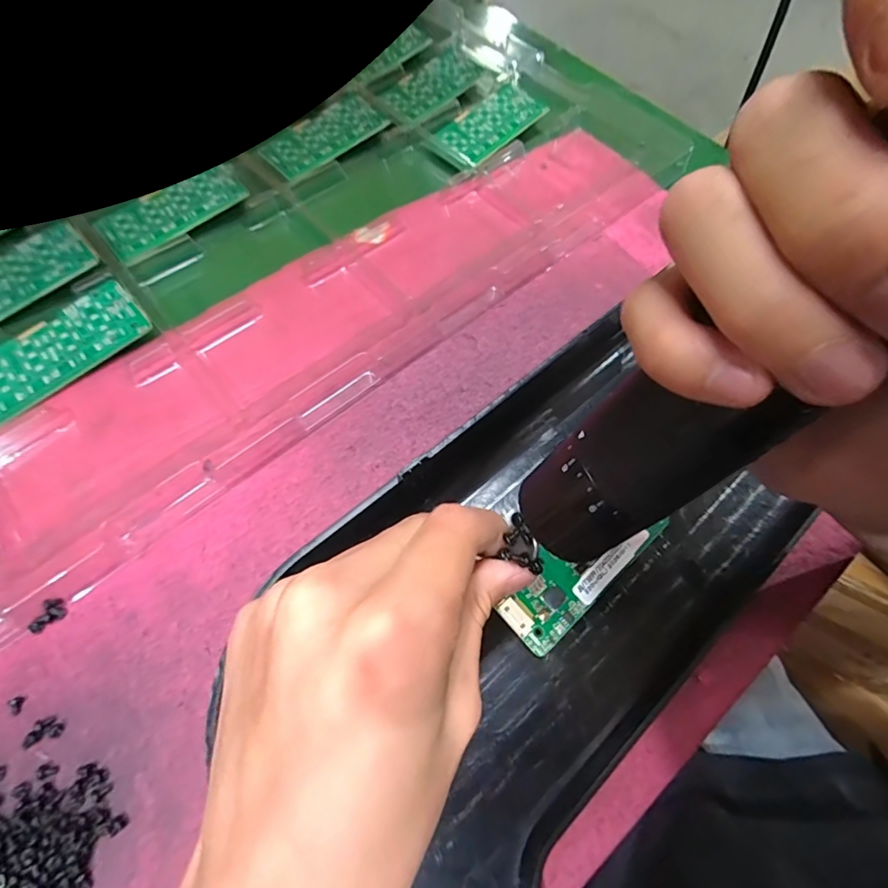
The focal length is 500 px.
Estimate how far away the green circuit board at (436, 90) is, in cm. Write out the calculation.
Edges: (394, 116), (468, 58)
Actual span: about 7.9 cm
Apparent span = sqrt((468 - 394)^2 + (116 - 58)^2) = 94 px
Distance from the camera = focal length * actual span / apparent span = 500 * 7.9 / 94 = 42.0 cm
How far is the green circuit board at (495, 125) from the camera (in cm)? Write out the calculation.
Edges: (442, 159), (529, 95)
Actual span: about 8.6 cm
Apparent span = sqrt((529 - 442)^2 + (159 - 95)^2) = 108 px
Distance from the camera = focal length * actual span / apparent span = 500 * 8.6 / 108 = 39.8 cm
